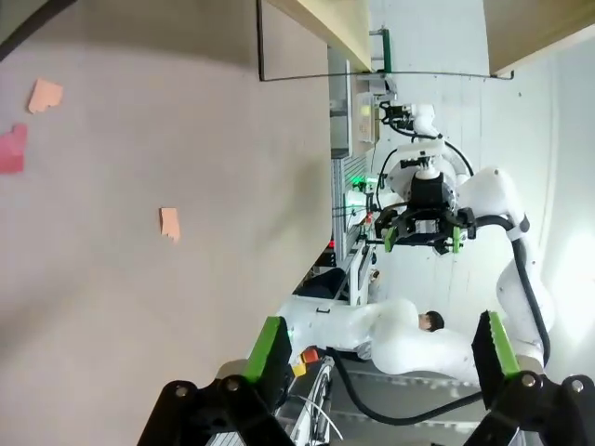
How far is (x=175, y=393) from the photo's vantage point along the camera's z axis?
91mm

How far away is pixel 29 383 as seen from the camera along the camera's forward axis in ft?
0.625

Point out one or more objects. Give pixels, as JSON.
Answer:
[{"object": "scrap", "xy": [170, 223]}]

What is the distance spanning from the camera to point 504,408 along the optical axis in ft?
0.237

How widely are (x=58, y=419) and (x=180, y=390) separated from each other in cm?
24.2

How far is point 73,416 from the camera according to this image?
234 mm

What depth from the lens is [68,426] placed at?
0.224m

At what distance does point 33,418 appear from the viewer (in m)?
0.184

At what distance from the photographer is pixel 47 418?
0.201m

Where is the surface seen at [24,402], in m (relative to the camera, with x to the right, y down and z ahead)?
(-0.207, 0.135, 0.178)

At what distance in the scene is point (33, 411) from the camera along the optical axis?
0.609 feet

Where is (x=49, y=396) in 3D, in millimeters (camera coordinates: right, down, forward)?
(-207, 143, 212)
